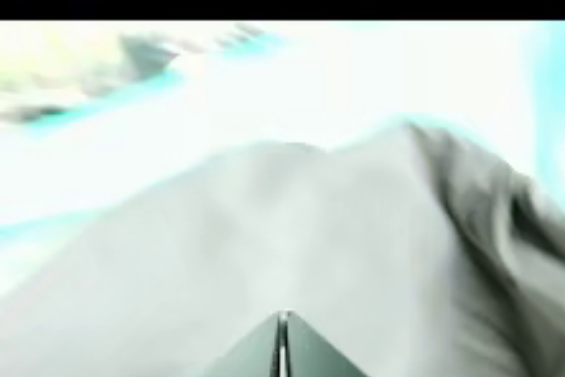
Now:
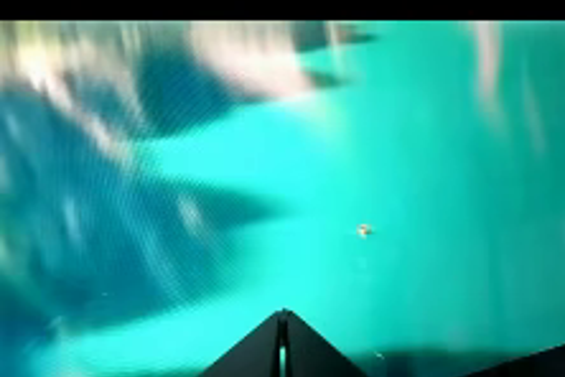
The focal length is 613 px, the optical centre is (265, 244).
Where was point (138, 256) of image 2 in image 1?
out of view
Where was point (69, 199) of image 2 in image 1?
out of view
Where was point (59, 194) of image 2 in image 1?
out of view
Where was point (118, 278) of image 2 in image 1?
out of view
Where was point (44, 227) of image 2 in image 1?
out of view
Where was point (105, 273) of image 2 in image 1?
out of view
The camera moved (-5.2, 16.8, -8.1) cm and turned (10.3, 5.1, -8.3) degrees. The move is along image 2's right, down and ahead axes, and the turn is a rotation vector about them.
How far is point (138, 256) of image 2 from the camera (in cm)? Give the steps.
Same point in image 1: out of view, so can't triangulate
Depth ≈ 32.1 cm
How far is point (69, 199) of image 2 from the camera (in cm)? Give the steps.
Same point in image 1: out of view, so can't triangulate
Depth ≈ 30.7 cm
